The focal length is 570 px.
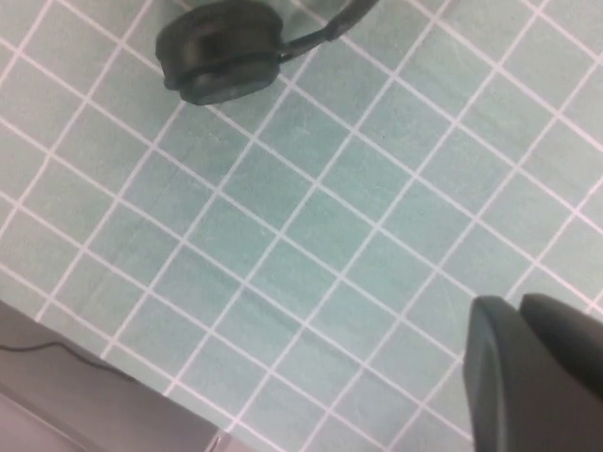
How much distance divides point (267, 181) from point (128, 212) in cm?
9.1

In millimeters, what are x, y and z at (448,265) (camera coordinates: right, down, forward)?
(100, 21, 370)

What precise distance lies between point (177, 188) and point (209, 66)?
92mm

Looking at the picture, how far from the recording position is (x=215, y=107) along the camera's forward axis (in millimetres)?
356

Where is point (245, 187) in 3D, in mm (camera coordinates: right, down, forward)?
(-31, -29, 363)

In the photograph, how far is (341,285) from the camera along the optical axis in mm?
372

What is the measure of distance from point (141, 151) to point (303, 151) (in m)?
0.102

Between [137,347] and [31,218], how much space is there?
10.7cm

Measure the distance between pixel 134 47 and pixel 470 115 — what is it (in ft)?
0.697

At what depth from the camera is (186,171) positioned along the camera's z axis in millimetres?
362

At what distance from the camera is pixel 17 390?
0.390 m

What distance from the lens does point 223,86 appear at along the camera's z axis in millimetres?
310

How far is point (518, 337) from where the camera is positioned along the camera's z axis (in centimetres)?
8.8

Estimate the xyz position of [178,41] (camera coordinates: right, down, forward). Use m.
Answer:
(-0.060, -0.100, 0.300)

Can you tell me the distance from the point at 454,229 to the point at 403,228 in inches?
1.28

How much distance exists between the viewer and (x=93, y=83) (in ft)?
1.164

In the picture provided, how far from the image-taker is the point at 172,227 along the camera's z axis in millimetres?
366

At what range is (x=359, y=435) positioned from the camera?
385 millimetres
